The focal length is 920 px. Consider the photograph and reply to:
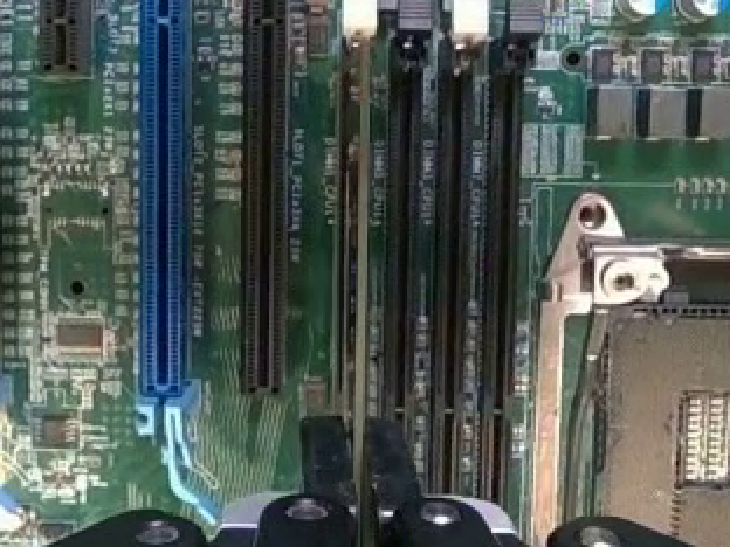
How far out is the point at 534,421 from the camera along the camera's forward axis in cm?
20.0

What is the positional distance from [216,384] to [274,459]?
0.02 m

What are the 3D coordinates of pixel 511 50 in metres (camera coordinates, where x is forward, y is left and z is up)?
(0.174, -0.027, 0.042)

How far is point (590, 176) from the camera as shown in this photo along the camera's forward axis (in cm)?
19.3

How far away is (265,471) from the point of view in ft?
0.65

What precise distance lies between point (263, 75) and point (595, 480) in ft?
0.36

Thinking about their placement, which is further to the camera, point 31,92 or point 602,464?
point 602,464

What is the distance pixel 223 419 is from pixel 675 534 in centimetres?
9.8

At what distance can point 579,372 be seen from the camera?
19.9 centimetres

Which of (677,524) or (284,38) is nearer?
(284,38)

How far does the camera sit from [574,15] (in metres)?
0.19

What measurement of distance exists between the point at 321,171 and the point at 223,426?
58 millimetres

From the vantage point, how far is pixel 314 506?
0.393 feet

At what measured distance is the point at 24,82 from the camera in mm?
181

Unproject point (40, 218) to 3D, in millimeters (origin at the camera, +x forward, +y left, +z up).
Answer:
(186, 67, 11)

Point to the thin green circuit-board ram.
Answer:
(363, 298)

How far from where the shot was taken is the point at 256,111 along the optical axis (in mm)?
177
